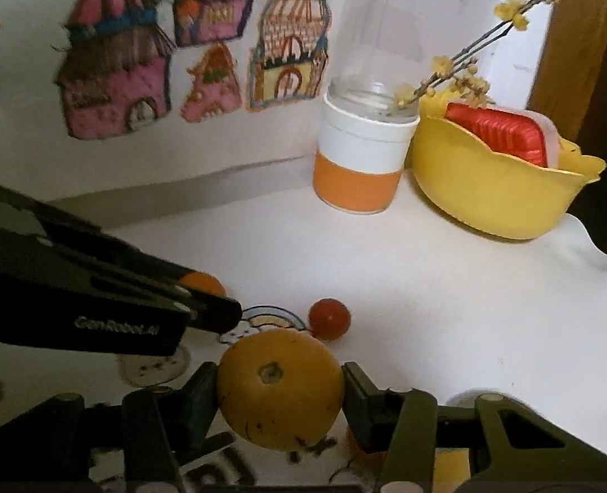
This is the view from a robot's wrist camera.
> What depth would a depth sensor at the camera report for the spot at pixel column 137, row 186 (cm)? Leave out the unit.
29
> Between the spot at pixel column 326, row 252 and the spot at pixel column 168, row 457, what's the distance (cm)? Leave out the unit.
26
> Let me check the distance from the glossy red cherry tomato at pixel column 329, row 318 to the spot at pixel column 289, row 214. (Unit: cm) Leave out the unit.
14
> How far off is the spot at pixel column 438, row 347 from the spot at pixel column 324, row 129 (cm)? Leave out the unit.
20
